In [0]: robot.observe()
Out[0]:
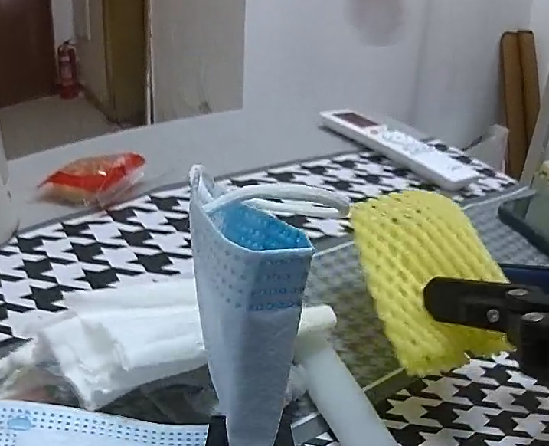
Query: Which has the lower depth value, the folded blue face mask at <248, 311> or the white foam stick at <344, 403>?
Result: That would be the folded blue face mask.
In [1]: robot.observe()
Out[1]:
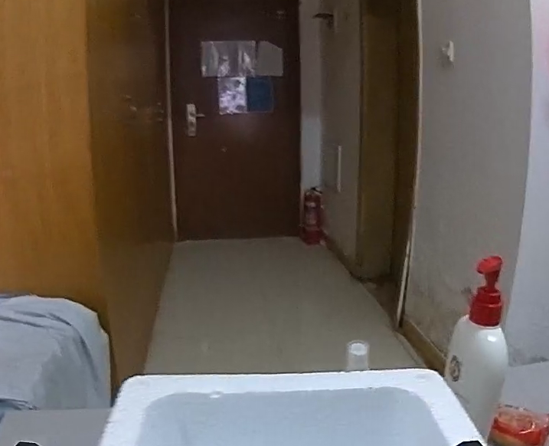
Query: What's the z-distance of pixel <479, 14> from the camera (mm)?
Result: 1475 millimetres.
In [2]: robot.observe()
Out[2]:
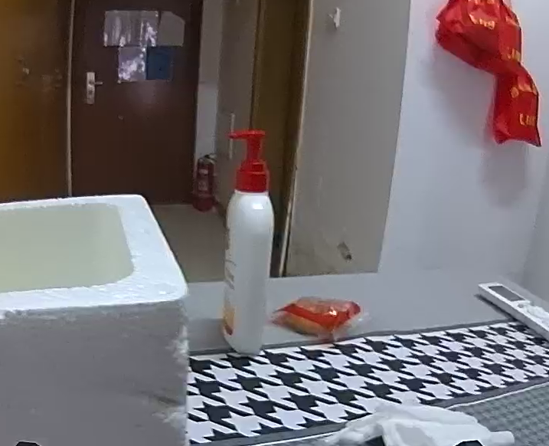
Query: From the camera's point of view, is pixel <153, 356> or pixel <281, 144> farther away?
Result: That's pixel <281, 144>.
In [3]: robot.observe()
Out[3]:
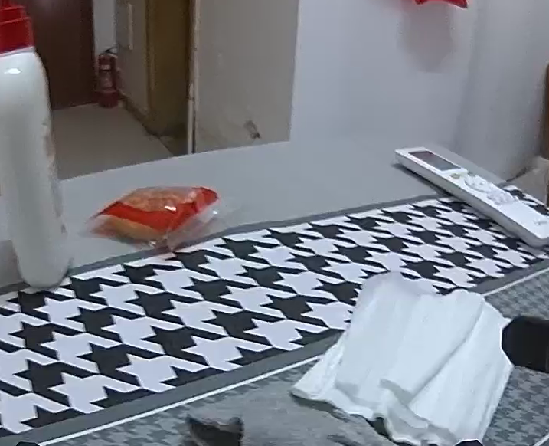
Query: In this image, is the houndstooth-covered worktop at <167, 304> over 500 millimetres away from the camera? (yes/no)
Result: No
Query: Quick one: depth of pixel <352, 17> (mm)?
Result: 1311 millimetres or so.
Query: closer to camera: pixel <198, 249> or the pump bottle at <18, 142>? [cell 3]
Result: The pump bottle at <18, 142> is nearer the lens.
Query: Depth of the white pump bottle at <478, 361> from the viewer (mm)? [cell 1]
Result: 334 millimetres.
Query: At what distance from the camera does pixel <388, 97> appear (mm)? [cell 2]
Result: Maybe 1496 millimetres.
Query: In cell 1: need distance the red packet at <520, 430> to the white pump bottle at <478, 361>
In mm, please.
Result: 139 millimetres or so.
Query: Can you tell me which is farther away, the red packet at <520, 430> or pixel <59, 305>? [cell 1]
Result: Farther: pixel <59, 305>
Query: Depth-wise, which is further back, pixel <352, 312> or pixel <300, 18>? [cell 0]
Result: pixel <300, 18>
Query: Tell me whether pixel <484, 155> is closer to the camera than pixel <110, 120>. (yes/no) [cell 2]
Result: Yes
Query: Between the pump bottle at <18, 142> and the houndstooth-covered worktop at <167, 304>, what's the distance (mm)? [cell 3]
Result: 127 millimetres
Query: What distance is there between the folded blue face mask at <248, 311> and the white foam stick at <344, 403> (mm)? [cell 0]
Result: roughly 139 millimetres
